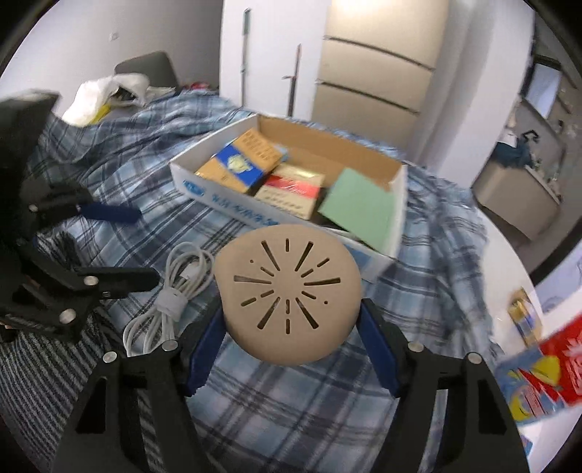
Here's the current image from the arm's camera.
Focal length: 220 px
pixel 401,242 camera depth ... 23.3 centimeters
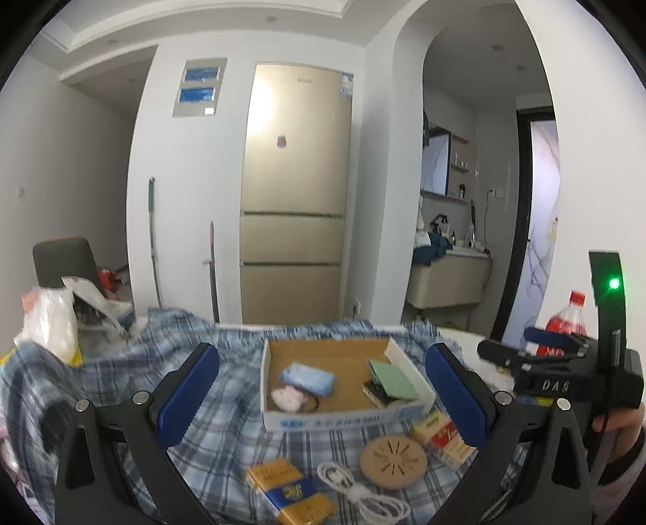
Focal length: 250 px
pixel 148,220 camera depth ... 140.6 centimeters
